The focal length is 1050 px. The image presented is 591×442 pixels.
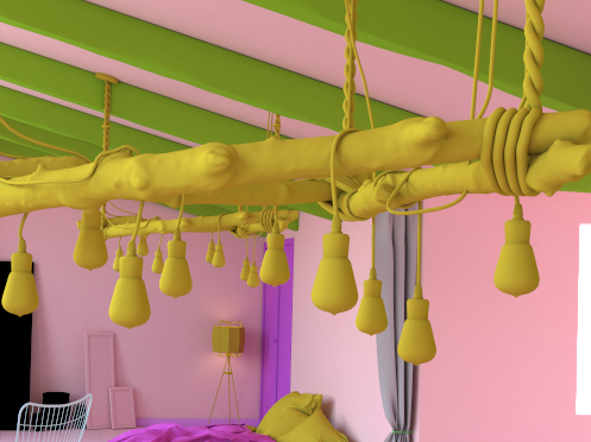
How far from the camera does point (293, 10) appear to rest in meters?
4.89

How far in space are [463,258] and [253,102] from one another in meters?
2.89

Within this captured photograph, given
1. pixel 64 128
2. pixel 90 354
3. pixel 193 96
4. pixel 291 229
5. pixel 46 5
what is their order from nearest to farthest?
pixel 46 5 < pixel 193 96 < pixel 64 128 < pixel 291 229 < pixel 90 354

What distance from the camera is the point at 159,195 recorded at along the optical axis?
2.43 m

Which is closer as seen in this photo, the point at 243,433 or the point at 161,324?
the point at 243,433

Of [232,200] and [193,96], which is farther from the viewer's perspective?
[193,96]

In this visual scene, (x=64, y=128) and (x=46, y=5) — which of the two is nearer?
(x=46, y=5)

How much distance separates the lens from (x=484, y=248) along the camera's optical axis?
9030 millimetres

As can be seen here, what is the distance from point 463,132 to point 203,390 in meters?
12.5

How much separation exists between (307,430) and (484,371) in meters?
2.26

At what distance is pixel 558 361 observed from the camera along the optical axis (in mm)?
9145

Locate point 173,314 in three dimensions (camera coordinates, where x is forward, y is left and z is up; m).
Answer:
(14.36, 1.68, -1.28)

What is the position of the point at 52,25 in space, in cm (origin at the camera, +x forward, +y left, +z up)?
(656, 152, 122)

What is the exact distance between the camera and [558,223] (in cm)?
921

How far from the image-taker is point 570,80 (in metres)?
5.16

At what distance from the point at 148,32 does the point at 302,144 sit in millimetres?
4592

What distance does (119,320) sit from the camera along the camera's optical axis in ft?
8.20

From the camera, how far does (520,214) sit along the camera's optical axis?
246 cm

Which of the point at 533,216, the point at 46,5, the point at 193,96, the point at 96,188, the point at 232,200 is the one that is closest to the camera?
the point at 96,188

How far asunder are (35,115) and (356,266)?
3552 mm

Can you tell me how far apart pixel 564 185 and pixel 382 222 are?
193cm

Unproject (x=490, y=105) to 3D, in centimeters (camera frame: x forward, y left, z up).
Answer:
(648, -117, 69)

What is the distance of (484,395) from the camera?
29.4 feet
